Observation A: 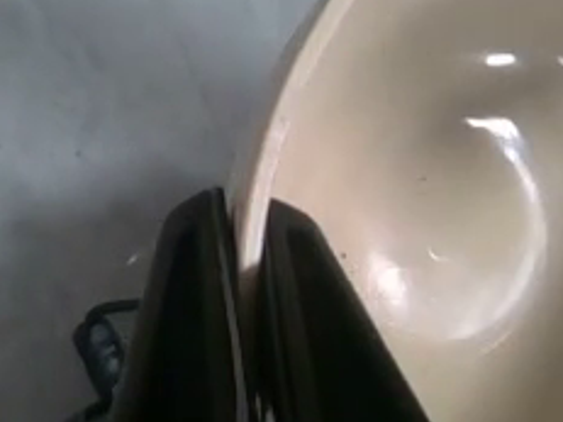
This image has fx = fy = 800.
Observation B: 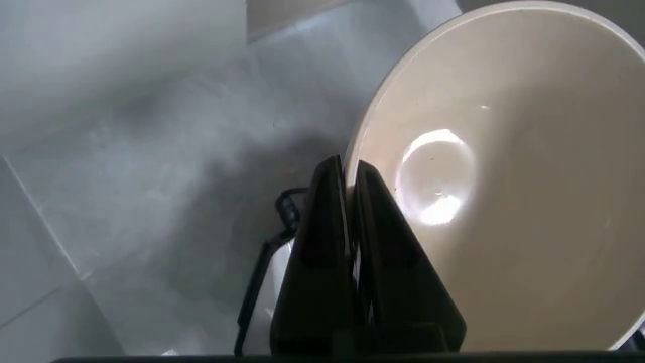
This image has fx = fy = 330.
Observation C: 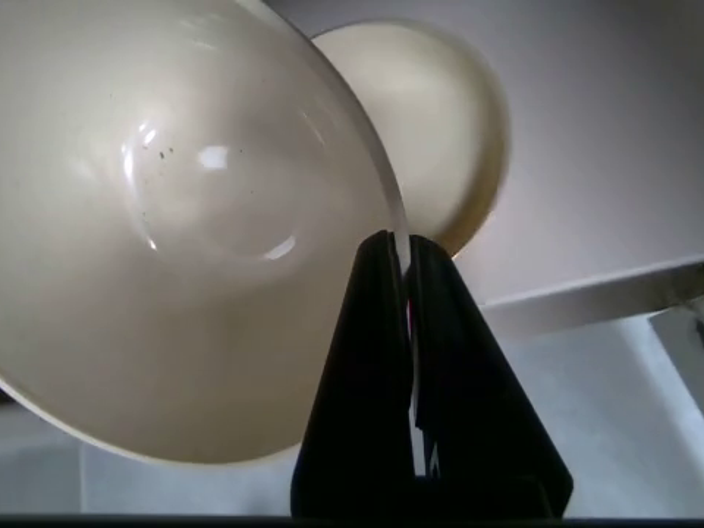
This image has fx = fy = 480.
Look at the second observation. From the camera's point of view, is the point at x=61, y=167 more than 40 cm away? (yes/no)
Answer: yes
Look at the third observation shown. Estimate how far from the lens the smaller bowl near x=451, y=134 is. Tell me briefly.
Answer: The camera is 25.3 cm from the smaller bowl near x=451, y=134.
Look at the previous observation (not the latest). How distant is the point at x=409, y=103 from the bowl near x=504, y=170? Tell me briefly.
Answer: Estimated: 6.9 cm.
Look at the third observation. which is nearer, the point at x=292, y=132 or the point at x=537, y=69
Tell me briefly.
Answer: The point at x=292, y=132, I think.
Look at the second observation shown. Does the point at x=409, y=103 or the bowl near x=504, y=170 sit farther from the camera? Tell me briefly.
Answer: I'd go with the bowl near x=504, y=170.
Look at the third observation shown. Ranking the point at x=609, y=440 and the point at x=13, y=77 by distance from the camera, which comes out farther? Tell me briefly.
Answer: The point at x=609, y=440 lies farther out.
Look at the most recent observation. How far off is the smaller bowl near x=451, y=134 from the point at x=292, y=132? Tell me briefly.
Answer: Around 11.5 cm, point to point.
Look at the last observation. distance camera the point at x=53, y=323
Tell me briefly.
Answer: Roughly 18.0 cm.
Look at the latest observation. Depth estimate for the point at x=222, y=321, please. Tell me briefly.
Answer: Depth: 19.4 cm.
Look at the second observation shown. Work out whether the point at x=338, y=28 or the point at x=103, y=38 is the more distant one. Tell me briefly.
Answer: The point at x=338, y=28, I'd say.
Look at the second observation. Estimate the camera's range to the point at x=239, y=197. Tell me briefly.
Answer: 63.5 cm.
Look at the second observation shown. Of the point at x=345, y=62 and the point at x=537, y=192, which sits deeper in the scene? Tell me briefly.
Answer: Looks like the point at x=345, y=62.
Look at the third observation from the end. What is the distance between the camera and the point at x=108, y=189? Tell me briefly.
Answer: Close to 65.4 cm.
